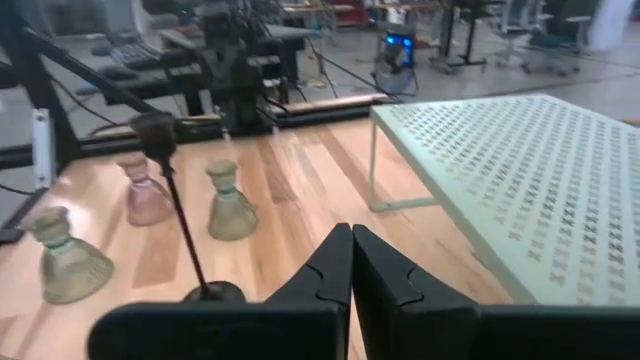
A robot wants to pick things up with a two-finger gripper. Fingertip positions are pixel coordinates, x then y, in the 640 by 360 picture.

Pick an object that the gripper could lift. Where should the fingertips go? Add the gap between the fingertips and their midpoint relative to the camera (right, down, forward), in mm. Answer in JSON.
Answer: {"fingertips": [[27, 257], [85, 222]], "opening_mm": 59, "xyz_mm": [-280, 60, 343]}

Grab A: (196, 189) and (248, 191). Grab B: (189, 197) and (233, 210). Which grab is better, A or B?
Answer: A

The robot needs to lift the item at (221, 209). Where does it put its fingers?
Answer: [[209, 201], [244, 174]]

